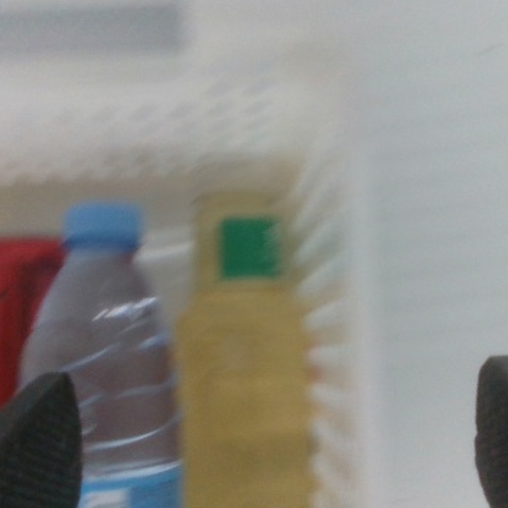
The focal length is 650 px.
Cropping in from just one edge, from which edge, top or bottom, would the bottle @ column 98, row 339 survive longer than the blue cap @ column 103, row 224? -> top
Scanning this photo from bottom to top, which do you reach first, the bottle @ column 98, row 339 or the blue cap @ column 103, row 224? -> the bottle
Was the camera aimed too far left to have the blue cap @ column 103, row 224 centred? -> no
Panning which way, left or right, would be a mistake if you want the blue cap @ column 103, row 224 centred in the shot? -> right
